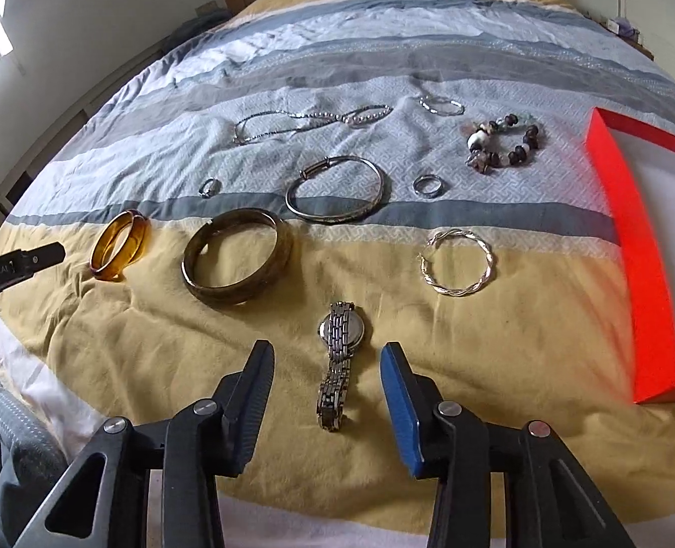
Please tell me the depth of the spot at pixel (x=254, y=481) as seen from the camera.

114 mm.

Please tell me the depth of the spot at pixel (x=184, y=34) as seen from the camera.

1249 mm.

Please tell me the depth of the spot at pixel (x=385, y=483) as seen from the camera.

106 mm.

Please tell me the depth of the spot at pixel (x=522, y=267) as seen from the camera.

146 mm.

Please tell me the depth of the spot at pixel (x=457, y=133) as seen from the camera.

217 mm.

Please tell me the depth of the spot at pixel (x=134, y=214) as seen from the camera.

243 mm.

